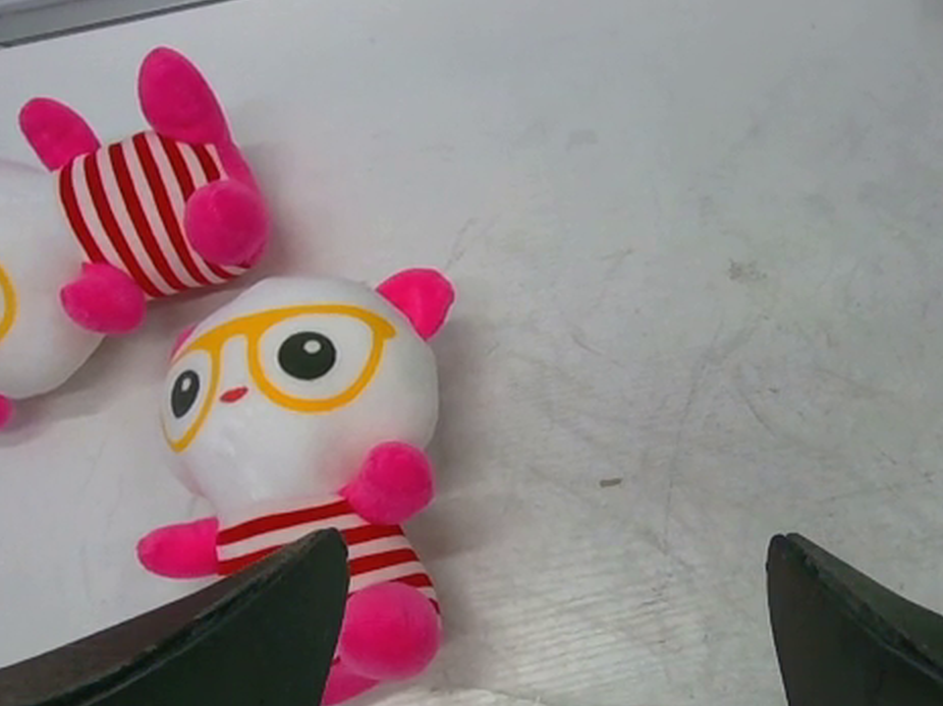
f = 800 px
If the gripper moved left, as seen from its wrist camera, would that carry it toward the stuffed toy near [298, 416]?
Yes.

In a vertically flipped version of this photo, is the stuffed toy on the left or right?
Left.

